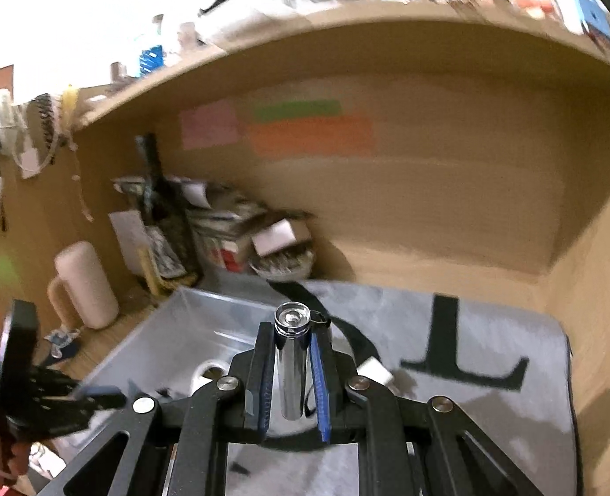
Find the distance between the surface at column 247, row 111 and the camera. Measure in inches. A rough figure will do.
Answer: 17 inches.
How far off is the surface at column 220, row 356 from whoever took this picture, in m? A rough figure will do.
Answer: 0.31 meters.
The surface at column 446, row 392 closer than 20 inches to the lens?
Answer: Yes.
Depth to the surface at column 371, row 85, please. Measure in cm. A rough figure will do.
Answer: 33 centimeters.
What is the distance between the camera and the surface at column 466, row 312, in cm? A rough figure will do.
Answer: 33 centimeters.
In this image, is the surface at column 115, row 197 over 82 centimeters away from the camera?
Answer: No.
